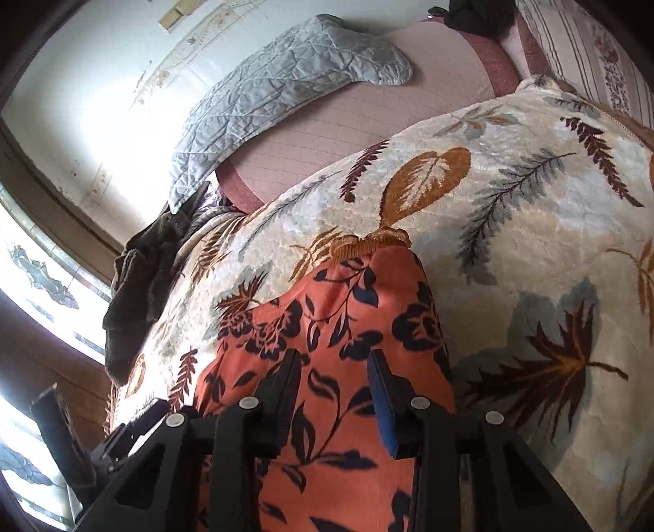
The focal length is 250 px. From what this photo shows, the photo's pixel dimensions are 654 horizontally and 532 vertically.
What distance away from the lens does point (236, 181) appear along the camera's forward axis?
0.560 m

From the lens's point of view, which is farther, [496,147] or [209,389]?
[496,147]

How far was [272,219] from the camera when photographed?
47.0 centimetres

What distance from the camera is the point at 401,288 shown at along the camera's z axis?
0.521ft

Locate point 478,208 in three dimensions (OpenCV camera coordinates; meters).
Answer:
(0.156, -0.085, 0.226)

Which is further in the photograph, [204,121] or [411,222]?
[204,121]

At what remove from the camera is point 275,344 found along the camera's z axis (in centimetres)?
21.0

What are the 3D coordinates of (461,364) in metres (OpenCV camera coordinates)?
(0.097, 0.057, 0.165)

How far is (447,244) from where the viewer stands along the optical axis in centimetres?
23.0

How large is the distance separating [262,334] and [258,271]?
0.181 metres

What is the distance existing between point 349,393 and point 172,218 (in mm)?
729

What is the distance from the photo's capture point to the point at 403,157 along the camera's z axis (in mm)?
350

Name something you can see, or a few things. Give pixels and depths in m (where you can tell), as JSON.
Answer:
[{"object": "window", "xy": [41, 287]}, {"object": "garment", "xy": [348, 311], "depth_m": 0.173}]

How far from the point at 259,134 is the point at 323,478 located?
0.589 m

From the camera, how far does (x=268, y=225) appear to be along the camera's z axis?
0.462m

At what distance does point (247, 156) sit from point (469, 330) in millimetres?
564

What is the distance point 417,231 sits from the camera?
26.0cm

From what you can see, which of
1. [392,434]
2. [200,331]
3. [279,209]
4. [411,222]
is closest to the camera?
[392,434]
